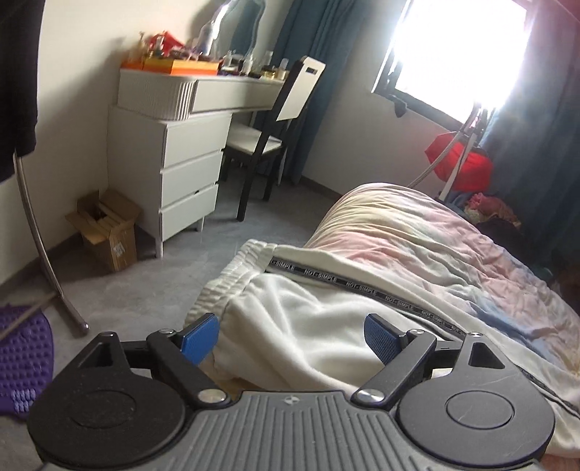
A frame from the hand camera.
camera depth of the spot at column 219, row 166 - 1.167 m
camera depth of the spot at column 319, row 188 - 2.059 m
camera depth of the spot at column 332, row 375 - 0.226 m
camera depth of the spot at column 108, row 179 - 1.025 m
